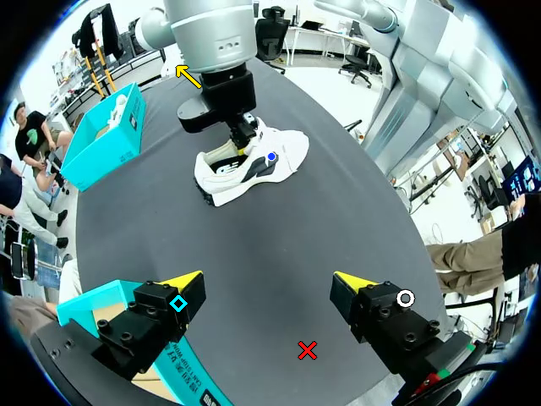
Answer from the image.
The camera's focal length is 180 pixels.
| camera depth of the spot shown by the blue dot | 36.7 centimetres |
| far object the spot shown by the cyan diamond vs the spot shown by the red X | the spot shown by the red X |
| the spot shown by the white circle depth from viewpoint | 31.4 centimetres |
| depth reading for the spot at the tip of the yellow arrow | 169.3 centimetres |
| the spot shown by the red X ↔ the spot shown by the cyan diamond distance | 33.8 centimetres |
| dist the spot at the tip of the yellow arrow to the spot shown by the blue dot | 260.8 centimetres |
